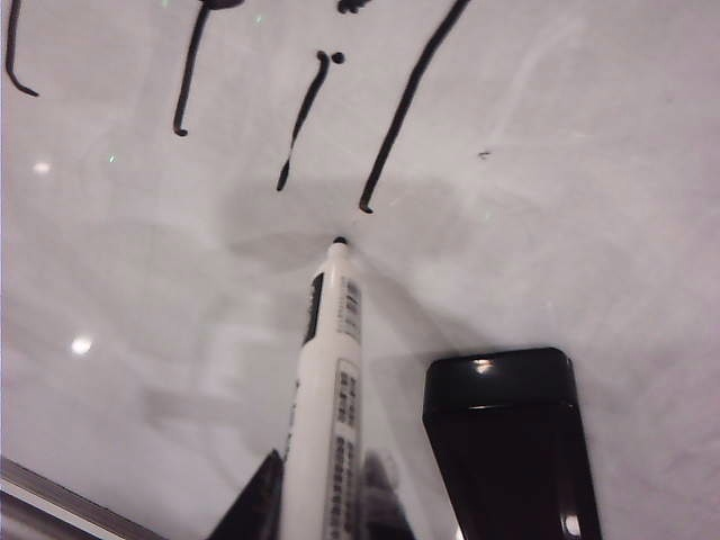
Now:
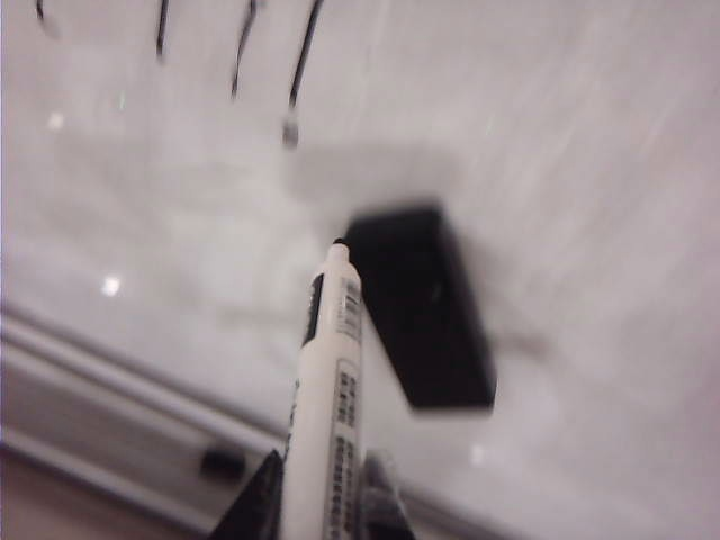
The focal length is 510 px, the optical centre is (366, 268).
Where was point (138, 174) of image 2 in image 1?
[136, 286]
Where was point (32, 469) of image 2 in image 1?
out of view
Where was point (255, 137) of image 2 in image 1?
[307, 249]
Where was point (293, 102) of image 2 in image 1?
[366, 207]
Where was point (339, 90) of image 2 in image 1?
[437, 194]
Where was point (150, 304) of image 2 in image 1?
[137, 441]
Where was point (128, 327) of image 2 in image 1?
[106, 466]
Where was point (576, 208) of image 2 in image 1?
out of view
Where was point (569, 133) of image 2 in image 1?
out of view
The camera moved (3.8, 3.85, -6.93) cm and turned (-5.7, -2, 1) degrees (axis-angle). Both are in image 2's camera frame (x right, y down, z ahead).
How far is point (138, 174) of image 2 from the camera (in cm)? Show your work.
In image 1: (136, 286)
Lens distortion: small
Corrected for the turn = (136, 286) rotated by (5.7, 2, -1) degrees = (157, 239)
Shift in y = 239 - 174 = 65 px
Pixels from centre = 239 - 268 = -29 px
Depth = (focal length * move down - pixels from centre * move ahead) / shift = (510 * 3.85 - (-29) * (-6.93)) / 65 = (1963.5 - 200.97) / 65 = 1762.53 / 65 = 27.1 cm
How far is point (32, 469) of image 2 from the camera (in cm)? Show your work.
In image 1: out of view, so can't triangulate
Depth ~ 34.4 cm
